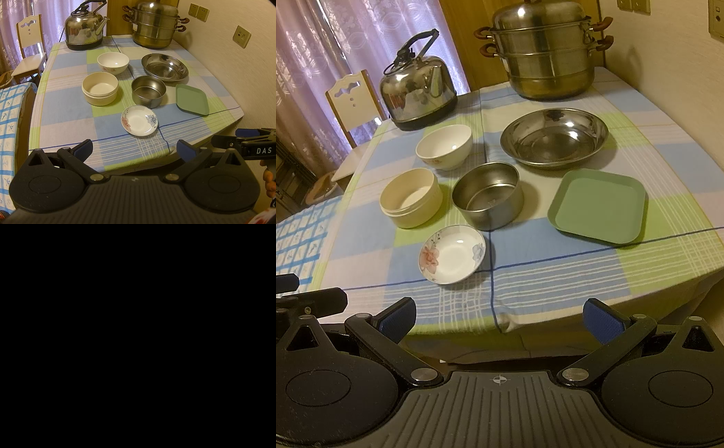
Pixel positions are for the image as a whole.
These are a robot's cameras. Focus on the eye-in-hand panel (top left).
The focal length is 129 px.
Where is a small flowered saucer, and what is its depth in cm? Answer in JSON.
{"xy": [139, 120], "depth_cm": 37.0}
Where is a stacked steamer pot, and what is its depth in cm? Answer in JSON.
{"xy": [152, 26], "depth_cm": 56.0}
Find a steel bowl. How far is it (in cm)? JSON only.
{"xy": [148, 92], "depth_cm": 44.8}
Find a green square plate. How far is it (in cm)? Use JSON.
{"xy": [192, 98], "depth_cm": 45.6}
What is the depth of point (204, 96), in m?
0.467
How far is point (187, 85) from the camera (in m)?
0.509
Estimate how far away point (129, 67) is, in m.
0.536
